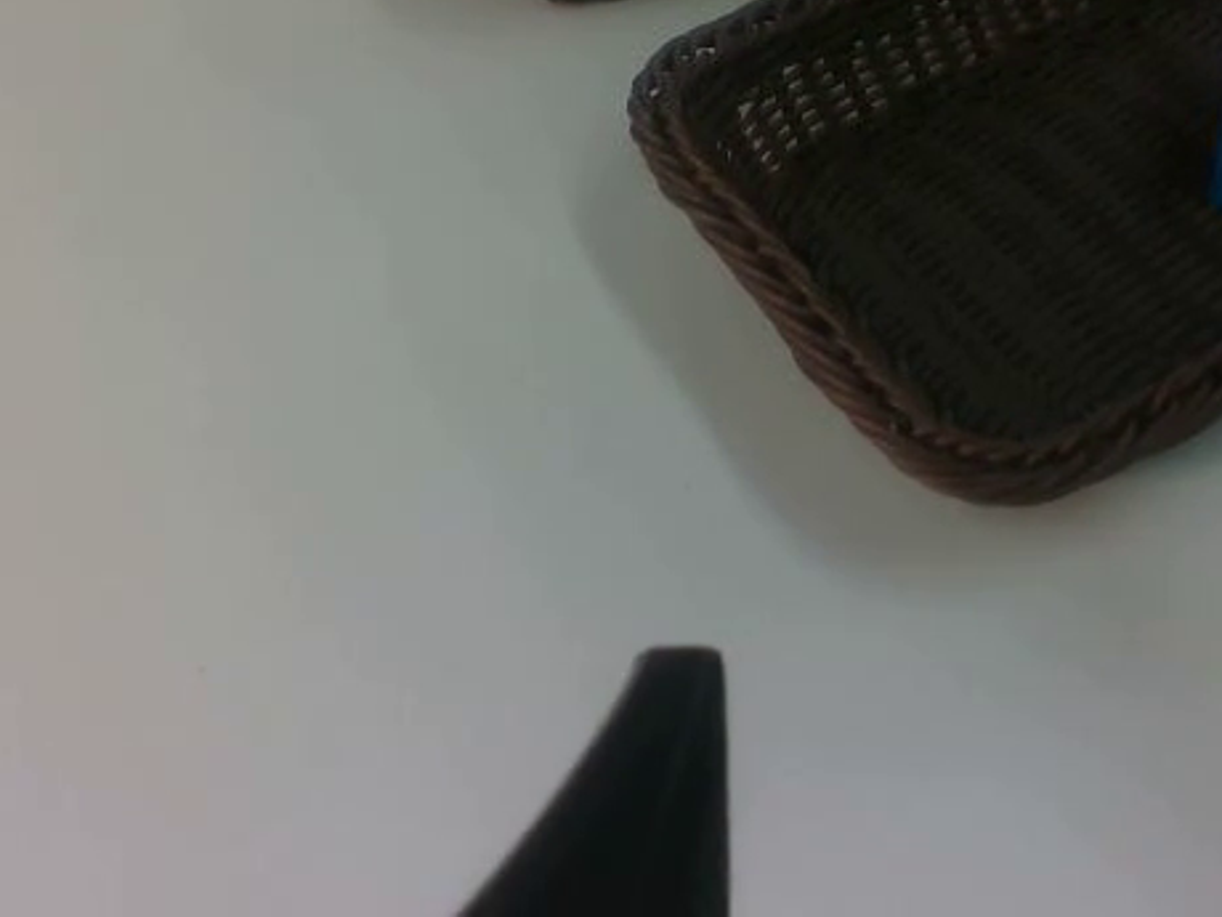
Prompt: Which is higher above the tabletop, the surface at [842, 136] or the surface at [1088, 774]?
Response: The surface at [842, 136] is higher.

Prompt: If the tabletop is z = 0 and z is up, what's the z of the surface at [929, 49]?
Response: Its height is 3.2 cm.

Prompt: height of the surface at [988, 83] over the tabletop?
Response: Its height is 1.6 cm.

